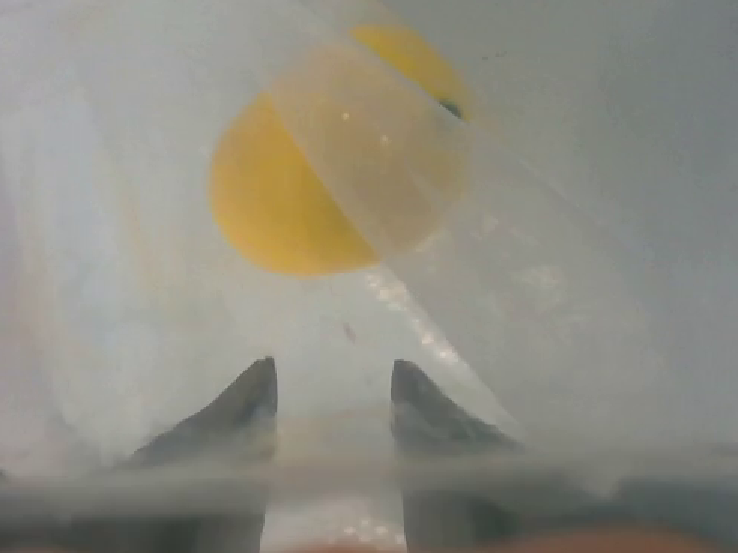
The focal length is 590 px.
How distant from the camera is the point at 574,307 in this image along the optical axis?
0.210m

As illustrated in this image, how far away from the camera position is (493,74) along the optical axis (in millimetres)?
206

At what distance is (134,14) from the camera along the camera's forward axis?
1.042ft

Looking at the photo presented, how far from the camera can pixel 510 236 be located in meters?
0.216

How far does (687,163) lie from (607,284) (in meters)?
0.045

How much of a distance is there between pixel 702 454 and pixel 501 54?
0.150m

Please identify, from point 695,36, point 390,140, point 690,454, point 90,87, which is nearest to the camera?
point 695,36

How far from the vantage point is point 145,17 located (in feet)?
1.026

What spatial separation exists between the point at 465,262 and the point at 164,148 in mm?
203

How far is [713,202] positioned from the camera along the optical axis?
0.579ft

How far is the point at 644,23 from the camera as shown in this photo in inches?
6.88

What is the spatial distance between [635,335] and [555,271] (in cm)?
3.4

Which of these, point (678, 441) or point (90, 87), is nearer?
point (678, 441)

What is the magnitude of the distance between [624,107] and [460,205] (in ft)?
0.209

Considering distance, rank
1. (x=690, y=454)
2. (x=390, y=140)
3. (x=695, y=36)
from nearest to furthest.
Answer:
(x=695, y=36) → (x=690, y=454) → (x=390, y=140)

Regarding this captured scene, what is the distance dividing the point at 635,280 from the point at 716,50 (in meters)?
0.070

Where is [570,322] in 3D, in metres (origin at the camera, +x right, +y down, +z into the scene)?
(0.071, 0.016, 0.211)

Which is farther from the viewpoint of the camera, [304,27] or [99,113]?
[99,113]

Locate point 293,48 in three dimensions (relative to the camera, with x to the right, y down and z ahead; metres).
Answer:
(-0.033, -0.099, 0.254)

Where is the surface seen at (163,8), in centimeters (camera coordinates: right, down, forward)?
(-10.7, -13.9, 30.1)

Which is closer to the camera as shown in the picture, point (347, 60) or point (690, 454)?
point (690, 454)

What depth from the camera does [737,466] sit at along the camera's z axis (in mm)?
190

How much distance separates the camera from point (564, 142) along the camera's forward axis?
0.651 feet
